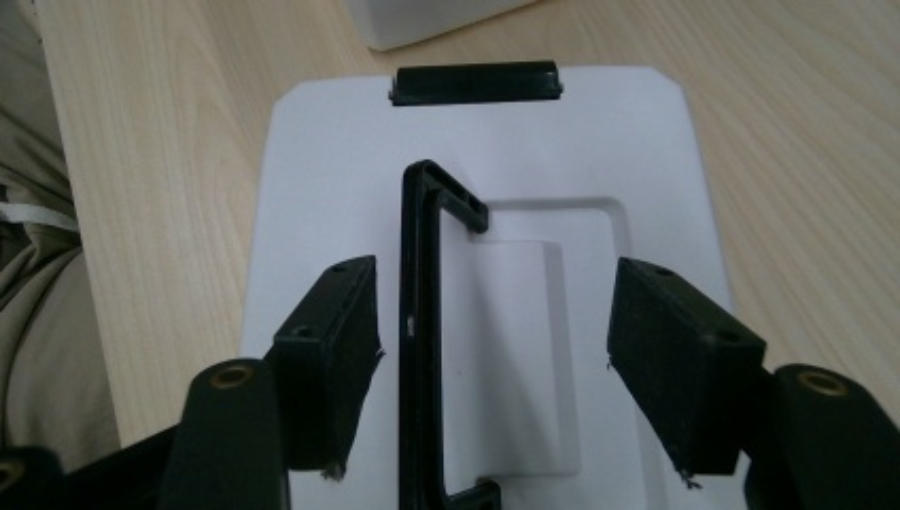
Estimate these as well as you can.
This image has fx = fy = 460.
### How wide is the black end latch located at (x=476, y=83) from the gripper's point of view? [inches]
Best guess: 0.6 inches.

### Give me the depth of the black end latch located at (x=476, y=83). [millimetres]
That's 189 millimetres.

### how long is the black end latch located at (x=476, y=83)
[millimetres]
Roughly 69 millimetres at its longest.

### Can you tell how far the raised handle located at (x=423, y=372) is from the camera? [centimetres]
Close to 11.5 centimetres.

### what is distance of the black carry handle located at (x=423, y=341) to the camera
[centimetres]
10.2 centimetres.

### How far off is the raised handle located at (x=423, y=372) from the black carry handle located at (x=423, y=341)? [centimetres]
roughly 1.6 centimetres

